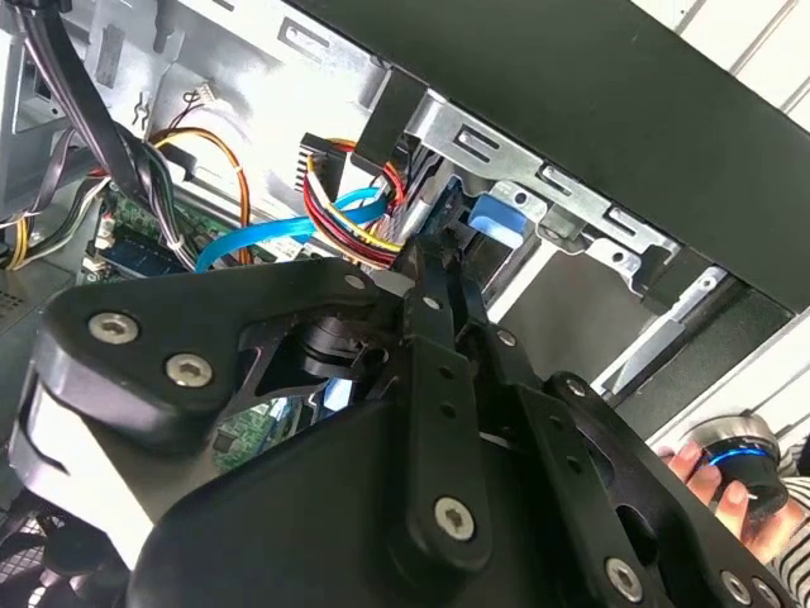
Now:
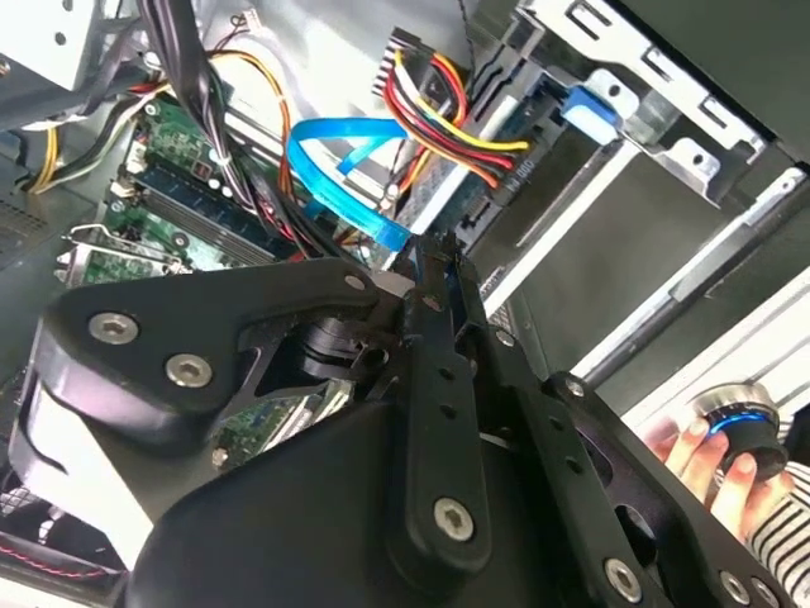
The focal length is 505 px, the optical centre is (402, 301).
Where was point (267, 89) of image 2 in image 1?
[225, 160]
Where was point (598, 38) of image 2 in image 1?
[488, 160]
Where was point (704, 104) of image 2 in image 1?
[608, 214]
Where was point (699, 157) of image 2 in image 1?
[618, 255]
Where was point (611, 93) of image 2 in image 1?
[518, 200]
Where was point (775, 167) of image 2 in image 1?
[692, 268]
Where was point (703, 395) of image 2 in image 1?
[699, 428]
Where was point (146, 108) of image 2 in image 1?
[109, 185]
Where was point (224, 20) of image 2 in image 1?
[178, 98]
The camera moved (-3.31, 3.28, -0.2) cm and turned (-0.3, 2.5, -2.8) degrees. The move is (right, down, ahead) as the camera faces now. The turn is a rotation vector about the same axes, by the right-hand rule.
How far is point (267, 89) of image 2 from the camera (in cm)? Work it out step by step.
Same point in image 1: (225, 160)
Lens distortion: small
Corrected for the turn = (225, 160) rotated by (0.3, -2.5, 2.8) degrees = (207, 146)
Disparity in x = 207 - 267 = -60 px
Pixels from centre = 207 - 402 = -195 px
Depth = (focal length × move right - pixels from centre × move ahead) / disparity = (505 × (-3.31) - (-195) × (-0.2)) / (-60) = (-1671.55 - 39) / (-60) = -1710.55 / (-60) = 28.5 cm
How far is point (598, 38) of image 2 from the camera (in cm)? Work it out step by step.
Same point in image 1: (488, 160)
Lens distortion: small
Corrected for the turn = (488, 160) rotated by (0.3, -2.5, 2.8) degrees = (472, 162)
Disparity in x = 472 - 598 = -126 px
Pixels from centre = 472 - 402 = 70 px
Depth = (focal length × move right - pixels from centre × move ahead) / disparity = (505 × (-3.31) - 70 × (-0.2)) / (-126) = (-1671.55 - (-14)) / (-126) = -1657.55 / (-126) = 13.2 cm
